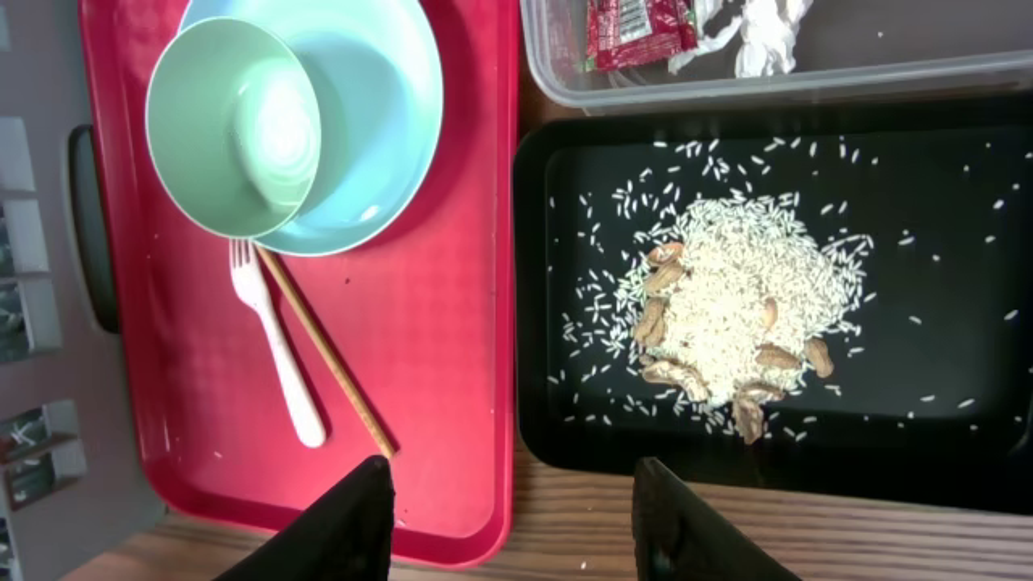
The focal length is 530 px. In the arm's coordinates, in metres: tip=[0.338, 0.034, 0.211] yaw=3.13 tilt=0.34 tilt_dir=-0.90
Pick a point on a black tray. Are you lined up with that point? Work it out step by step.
Black tray: pixel (938, 462)
Going straight down, the gripper lands at: (595, 289)
Error right in the picture ≈ 0.184 m
Error up in the picture ≈ -0.085 m
Picture right, in the arm's axes = (cos(yaw), sin(yaw)) = (cos(3.13), sin(3.13)) = (-1.000, 0.012)
Picture up, in the arm's axes = (-sin(yaw), cos(yaw)) = (-0.012, -1.000)
Move = error right × picture right + error up × picture up = 0.184 × (-1.000, 0.012) + (-0.085) × (-0.012, -1.000) = (-0.183, 0.087) m
Goal = tip + move = (0.338, 0.034) + (-0.183, 0.087) = (0.155, 0.121) m
Length of the move = √((-0.183)² + 0.087²) = 0.203 m
Lined up (within 0.02 m)? 0.203 ≥ 0.02, so no
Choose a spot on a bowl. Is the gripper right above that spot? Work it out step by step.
Bowl: pixel (234, 129)
Going straight down, the gripper lands at: (595, 289)
Error right in the picture ≈ -0.236 m
Error up in the picture ≈ 0.095 m
Picture right, in the arm's axes = (cos(yaw), sin(yaw)) = (cos(3.13), sin(3.13)) = (-1.000, 0.012)
Picture up, in the arm's axes = (-sin(yaw), cos(yaw)) = (-0.012, -1.000)
Move = error right × picture right + error up × picture up = -0.236 × (-1.000, 0.012) + 0.095 × (-0.012, -1.000) = (0.235, -0.098) m
Goal = tip + move = (0.338, 0.034) + (0.235, -0.098) = (0.573, -0.064) m
Length of the move = √(0.235² + (-0.098)²) = 0.255 m
Lined up (within 0.02 m)? 0.255 ≥ 0.02, so no
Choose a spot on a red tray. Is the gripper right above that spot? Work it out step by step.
Red tray: pixel (410, 296)
Going straight down, the gripper lands at: (595, 289)
Error right in the picture ≈ -0.117 m
Error up in the picture ≈ -0.010 m
Picture right, in the arm's axes = (cos(yaw), sin(yaw)) = (cos(3.13), sin(3.13)) = (-1.000, 0.012)
Picture up, in the arm's axes = (-sin(yaw), cos(yaw)) = (-0.012, -1.000)
Move = error right × picture right + error up × picture up = -0.117 × (-1.000, 0.012) + (-0.010) × (-0.012, -1.000) = (0.117, 0.009) m
Goal = tip + move = (0.338, 0.034) + (0.117, 0.009) = (0.455, 0.043) m
Length of the move = √(0.117² + 0.009²) = 0.117 m
Lined up (within 0.02 m)? 0.117 ≥ 0.02, so no
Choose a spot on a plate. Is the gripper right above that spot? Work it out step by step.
Plate: pixel (363, 45)
Going straight down, the gripper lands at: (595, 289)
Error right in the picture ≈ -0.140 m
Error up in the picture ≈ 0.140 m
Picture right, in the arm's axes = (cos(yaw), sin(yaw)) = (cos(3.13), sin(3.13)) = (-1.000, 0.012)
Picture up, in the arm's axes = (-sin(yaw), cos(yaw)) = (-0.012, -1.000)
Move = error right × picture right + error up × picture up = -0.140 × (-1.000, 0.012) + 0.140 × (-0.012, -1.000) = (0.138, -0.142) m
Goal = tip + move = (0.338, 0.034) + (0.138, -0.142) = (0.476, -0.108) m
Length of the move = √(0.138² + (-0.142)²) = 0.198 m
Lined up (within 0.02 m)? 0.198 ≥ 0.02, so no
